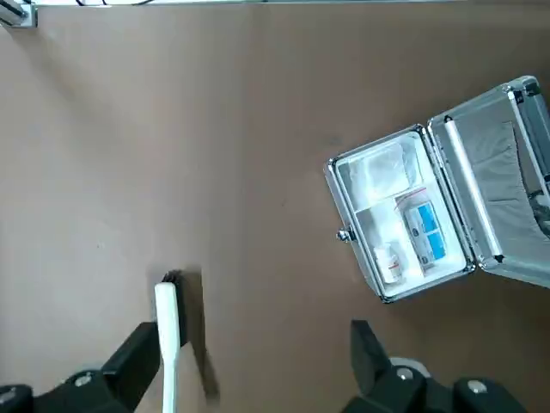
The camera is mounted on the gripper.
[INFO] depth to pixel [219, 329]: 66.5 centimeters
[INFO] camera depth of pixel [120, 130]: 65.1 centimeters
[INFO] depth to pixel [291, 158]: 64.1 centimeters
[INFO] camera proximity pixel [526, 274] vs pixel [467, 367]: pixel [526, 274]
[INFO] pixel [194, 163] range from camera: 64.9 centimeters
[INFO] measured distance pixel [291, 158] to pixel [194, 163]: 18.9 centimeters
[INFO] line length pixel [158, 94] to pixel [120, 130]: 10.3 centimeters
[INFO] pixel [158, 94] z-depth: 64.4 centimeters
